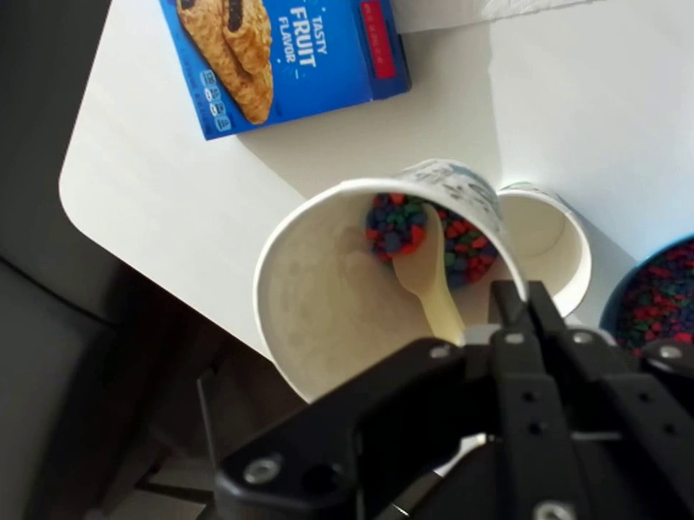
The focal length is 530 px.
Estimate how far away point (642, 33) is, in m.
0.36
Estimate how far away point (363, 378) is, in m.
0.11
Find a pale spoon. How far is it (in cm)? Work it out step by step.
Pixel: (426, 279)
Edges: (400, 283), (445, 273)
Apparent span = √((445 - 400)² + (283 - 273)²) = 46 px
Real span ≈ 2.1 cm
Distance from the camera = focal length · real span / apparent span = 530 · 2.1 / 46 = 24.2 cm
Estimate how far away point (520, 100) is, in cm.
39.2
